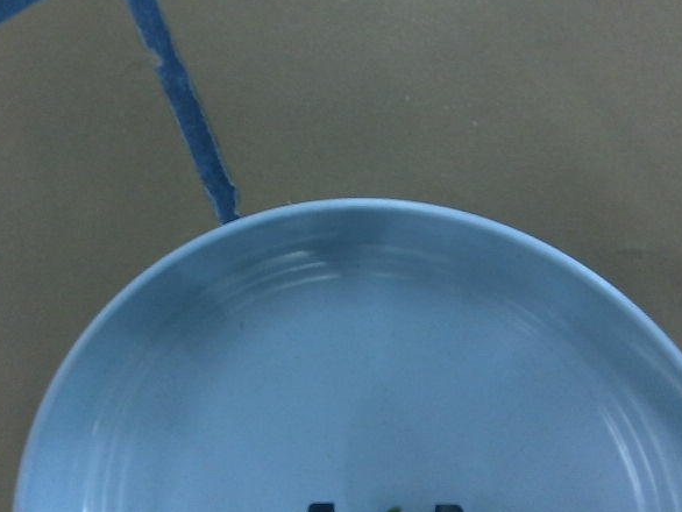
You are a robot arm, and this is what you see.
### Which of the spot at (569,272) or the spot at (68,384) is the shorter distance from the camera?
the spot at (569,272)

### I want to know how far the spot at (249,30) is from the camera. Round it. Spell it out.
seventeen centimetres

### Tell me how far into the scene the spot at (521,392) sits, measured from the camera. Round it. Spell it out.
fifteen centimetres

